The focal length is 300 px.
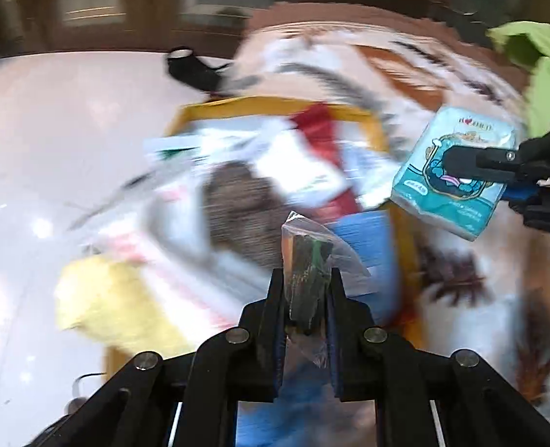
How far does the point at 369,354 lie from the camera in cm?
6.4

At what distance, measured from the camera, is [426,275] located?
23.0 cm

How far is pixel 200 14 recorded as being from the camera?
940 millimetres

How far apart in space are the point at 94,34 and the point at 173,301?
155.9 centimetres

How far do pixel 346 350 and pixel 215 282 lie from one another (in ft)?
0.231

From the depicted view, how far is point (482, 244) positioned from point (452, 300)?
0.249ft

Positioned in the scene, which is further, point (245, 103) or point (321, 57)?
point (321, 57)

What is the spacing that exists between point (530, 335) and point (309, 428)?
9.20 inches

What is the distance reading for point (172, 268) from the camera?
0.387 ft

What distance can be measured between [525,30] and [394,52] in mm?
315

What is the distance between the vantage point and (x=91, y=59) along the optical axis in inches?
42.28

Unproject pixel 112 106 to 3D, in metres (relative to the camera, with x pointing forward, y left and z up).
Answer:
(0.905, 0.593, 0.401)

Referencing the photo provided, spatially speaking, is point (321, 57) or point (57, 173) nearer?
point (321, 57)

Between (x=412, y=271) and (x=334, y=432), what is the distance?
118 mm

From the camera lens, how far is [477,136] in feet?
0.419

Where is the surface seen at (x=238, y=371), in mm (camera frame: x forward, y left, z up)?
(65, 9, -35)

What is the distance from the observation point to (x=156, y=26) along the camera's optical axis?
994mm

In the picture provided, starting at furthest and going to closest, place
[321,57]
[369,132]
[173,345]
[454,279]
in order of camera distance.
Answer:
[321,57]
[369,132]
[454,279]
[173,345]

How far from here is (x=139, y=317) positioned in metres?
0.132

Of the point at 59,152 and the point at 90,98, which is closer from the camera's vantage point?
the point at 59,152

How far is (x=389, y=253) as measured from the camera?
0.572ft

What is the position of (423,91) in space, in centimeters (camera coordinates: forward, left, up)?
(33.3, -19.4, 17.2)

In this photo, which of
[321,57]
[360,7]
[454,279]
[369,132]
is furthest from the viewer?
[360,7]
